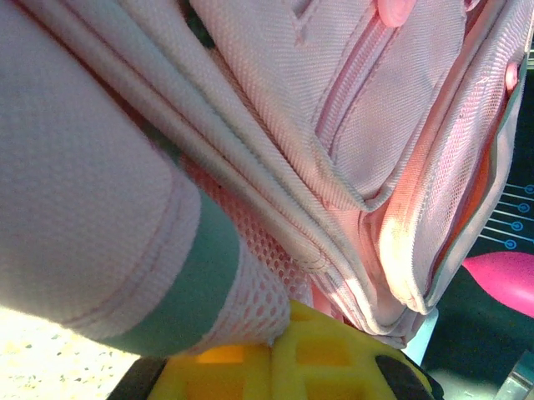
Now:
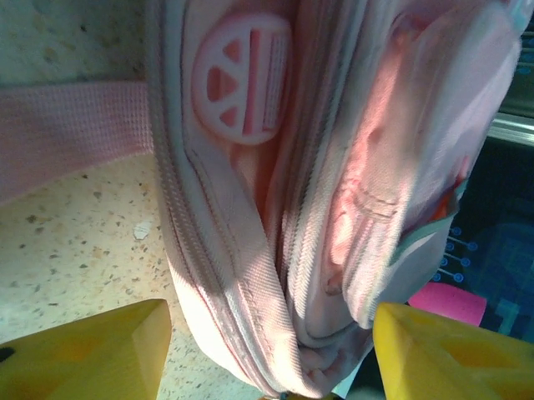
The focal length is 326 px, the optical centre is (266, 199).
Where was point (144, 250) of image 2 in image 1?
hidden
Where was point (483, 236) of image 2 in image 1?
out of view
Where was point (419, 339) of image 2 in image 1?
on the gripper
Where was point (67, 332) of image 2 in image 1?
on the gripper
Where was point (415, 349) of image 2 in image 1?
on the gripper
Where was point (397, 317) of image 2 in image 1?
on the gripper
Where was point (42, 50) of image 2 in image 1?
out of view
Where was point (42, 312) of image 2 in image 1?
out of view
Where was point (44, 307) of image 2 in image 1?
out of view
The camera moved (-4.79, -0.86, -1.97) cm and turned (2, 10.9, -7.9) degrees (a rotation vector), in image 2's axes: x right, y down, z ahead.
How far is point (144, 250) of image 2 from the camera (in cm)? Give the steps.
In image 1: hidden, so can't triangulate
Depth by eye: about 13.3 cm
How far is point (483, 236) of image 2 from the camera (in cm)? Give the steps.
In image 1: out of view, so can't triangulate
Depth by eye: about 69.0 cm
